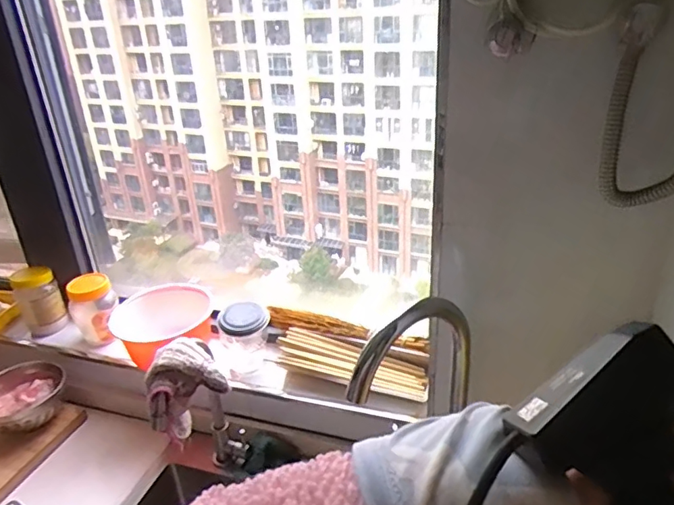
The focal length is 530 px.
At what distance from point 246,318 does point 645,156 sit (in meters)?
0.601

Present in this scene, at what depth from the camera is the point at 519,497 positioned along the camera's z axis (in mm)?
204

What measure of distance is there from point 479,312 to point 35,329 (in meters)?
0.832

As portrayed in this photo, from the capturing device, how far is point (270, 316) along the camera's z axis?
898mm

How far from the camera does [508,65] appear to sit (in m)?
0.536

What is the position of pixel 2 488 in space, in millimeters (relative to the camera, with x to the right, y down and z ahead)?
(-514, 362, 813)

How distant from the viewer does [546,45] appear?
523mm

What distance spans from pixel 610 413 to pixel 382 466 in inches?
3.62

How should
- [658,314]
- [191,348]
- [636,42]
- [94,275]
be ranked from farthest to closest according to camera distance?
1. [94,275]
2. [191,348]
3. [658,314]
4. [636,42]

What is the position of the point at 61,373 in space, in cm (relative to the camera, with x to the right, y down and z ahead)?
(-49.8, 22.0, 95.9)

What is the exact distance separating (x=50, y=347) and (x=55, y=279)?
0.130 meters

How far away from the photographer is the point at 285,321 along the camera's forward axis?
3.033ft

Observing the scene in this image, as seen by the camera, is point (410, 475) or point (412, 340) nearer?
point (410, 475)

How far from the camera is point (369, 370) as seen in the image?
54.6 centimetres

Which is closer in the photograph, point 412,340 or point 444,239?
point 444,239

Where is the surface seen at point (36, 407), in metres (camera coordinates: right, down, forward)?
(-0.502, 0.258, 0.883)

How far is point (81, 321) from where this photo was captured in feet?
3.231

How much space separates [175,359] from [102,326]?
36.9 centimetres

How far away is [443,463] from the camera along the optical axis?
0.218 meters

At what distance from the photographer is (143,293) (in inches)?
37.65

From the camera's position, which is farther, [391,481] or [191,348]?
[191,348]

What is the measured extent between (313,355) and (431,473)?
2.248ft

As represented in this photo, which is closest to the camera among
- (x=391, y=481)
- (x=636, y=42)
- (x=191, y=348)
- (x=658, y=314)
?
(x=391, y=481)
